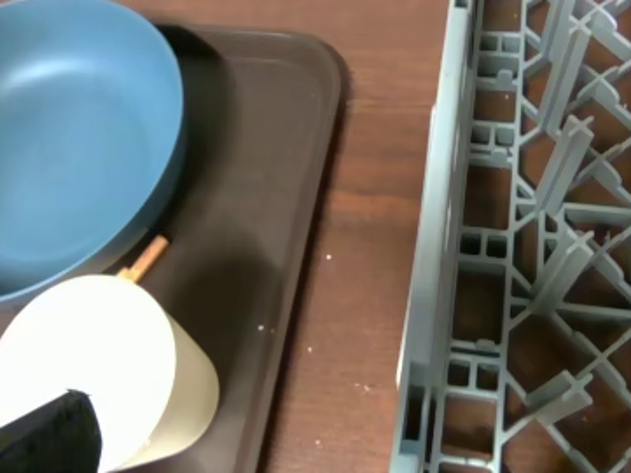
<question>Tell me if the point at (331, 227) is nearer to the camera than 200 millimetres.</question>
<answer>no</answer>
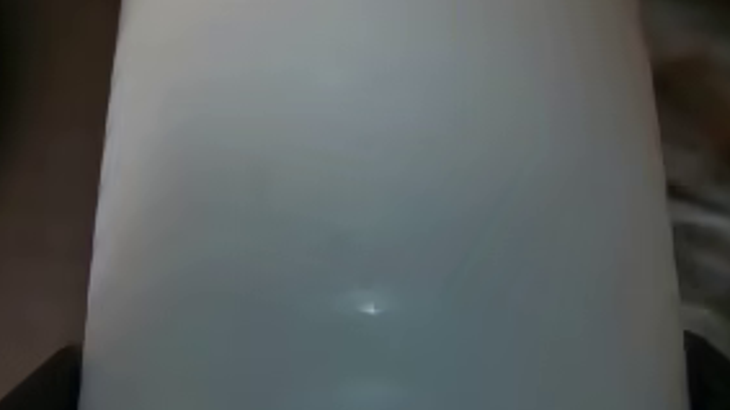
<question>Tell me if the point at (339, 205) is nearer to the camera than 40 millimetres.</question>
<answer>no</answer>
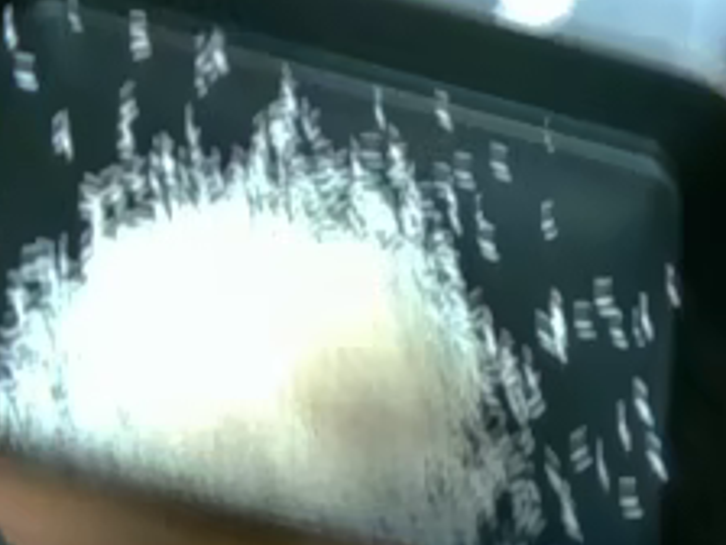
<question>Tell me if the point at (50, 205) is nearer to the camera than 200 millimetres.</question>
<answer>no</answer>
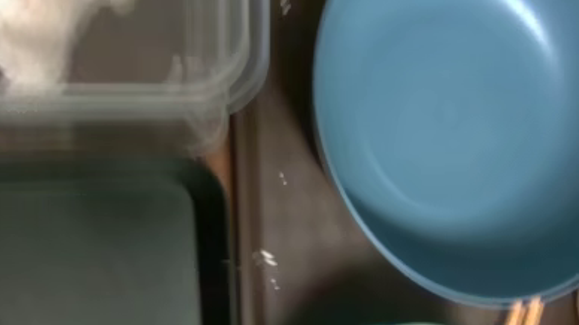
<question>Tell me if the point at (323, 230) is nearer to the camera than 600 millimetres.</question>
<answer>yes</answer>
